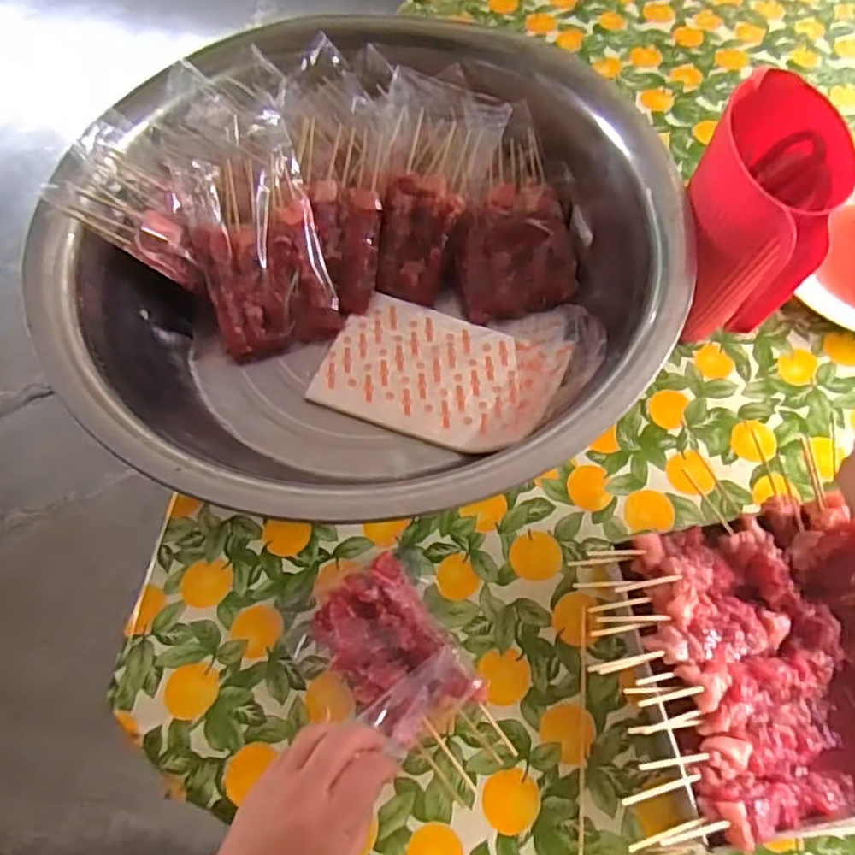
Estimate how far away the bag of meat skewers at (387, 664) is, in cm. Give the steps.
Endpoints: (327, 589), (515, 758)
True span ≈ 21.4 cm
Apparent span = √((515 - 327)² + (758 - 589)²) = 253 px
Focal length ≈ 640 px
Depth = focal length · true span / apparent span = 640 · 21.4 / 253 = 54.1 cm
